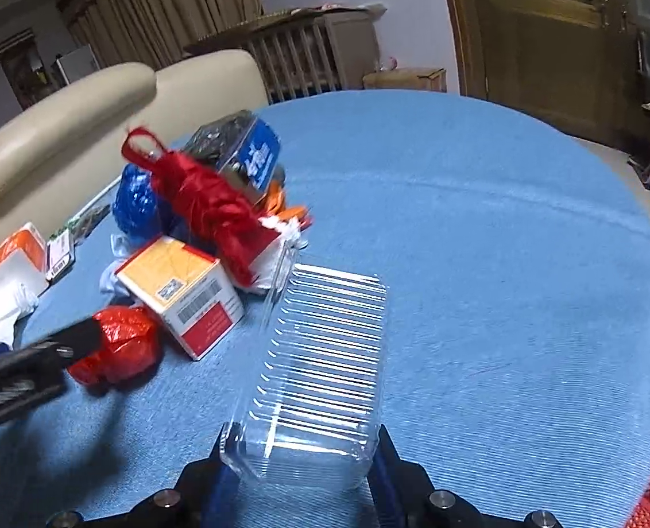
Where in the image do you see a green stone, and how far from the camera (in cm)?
There isn't a green stone in this view.
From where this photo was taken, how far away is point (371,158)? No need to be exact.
37 cm or so.
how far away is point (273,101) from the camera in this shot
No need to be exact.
It's 217 cm away.
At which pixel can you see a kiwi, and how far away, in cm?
I can't see the kiwi here.
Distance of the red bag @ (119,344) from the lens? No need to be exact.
The red bag @ (119,344) sits about 17 cm away.
